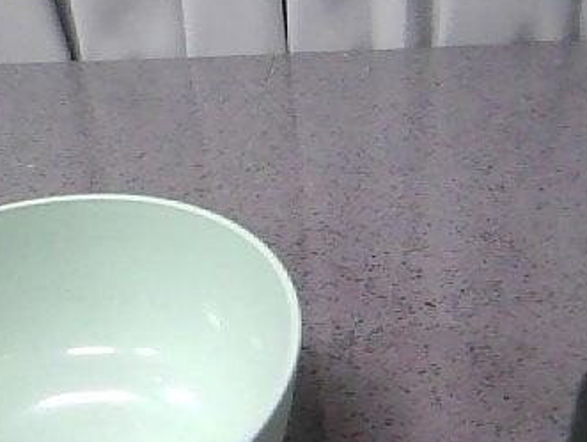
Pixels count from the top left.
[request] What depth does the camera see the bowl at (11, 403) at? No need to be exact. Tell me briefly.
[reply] 382 mm or so.
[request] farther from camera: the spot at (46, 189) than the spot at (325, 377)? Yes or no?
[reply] yes
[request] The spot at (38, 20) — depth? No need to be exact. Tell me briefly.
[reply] Estimated at 773 mm.
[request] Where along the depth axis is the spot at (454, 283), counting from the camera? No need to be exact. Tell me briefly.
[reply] It's 473 mm away.
